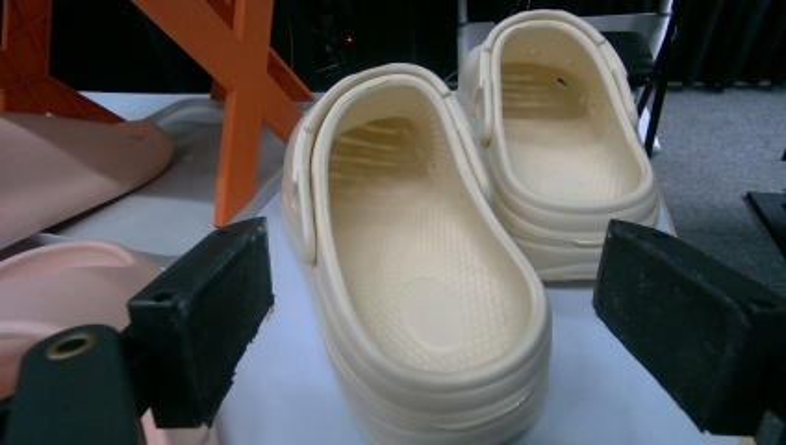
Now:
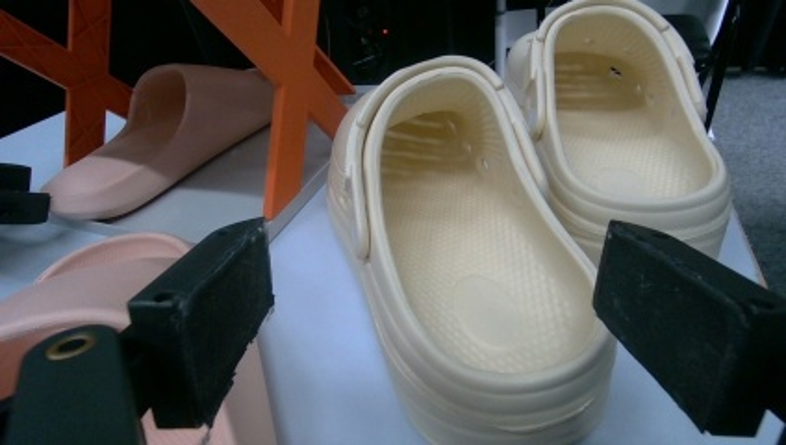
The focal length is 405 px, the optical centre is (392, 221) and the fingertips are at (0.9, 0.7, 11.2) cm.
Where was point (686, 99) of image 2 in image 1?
[620, 108]
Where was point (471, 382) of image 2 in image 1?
[412, 383]
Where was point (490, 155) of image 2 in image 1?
[439, 160]
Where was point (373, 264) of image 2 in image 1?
[320, 268]
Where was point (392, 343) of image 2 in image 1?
[336, 348]
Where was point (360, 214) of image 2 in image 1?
[307, 218]
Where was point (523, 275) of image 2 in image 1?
[468, 277]
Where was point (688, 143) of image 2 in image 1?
[623, 150]
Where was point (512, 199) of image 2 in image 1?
[460, 203]
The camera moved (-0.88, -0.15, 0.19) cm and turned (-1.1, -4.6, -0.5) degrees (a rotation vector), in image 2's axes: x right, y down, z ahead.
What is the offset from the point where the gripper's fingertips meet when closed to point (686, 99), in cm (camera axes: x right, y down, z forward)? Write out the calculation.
Same point in image 1: (620, 108)
Lens distortion: small, but the parallax is too slight for a reliable depth
Estimated depth ≈ 21.6 cm
Right of the camera ≈ 15.9 cm
Down from the camera ≈ -6.6 cm
From the fingertips = (right, down, depth) − fingertips = (15.9, -6.6, 21.6) − (0.9, 0.7, 11.2) = (15.0, -7.3, 10.4) cm
Between the fingers? no
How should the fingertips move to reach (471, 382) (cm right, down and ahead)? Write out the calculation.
Same point in image 1: (412, 383)
Lens distortion: small
With the camera's turn undone = (412, 383) rotated by (1.1, 4.6, 0.5) degrees = (443, 375)
Disparity in x = 443 − 471 = -28 px
Pixels from centre = 443 − 392 = 51 px
Depth = (focal length × move right − pixels from centre × move ahead) / disparity = (405 × (-0.88) − 51 × 0.19) / (-28) = (-356.4 − 9.69) / (-28) = -366.09 / (-28) = 13.1 cm
Right of the camera = (x − centre x) × depth / focal length = (471 − 392) × 13.1 / 405 = 2.6 cm
Down from the camera = (y − centre y) × depth / focal length = (382 − 221) × 13.1 / 405 = 5.2 cm
From the fingertips = (right, down, depth) − fingertips = (2.6, 5.2, 13.1) − (0.9, 0.7, 11.2) = (1.7, 4.5, 1.9) cm
Between the fingers? no
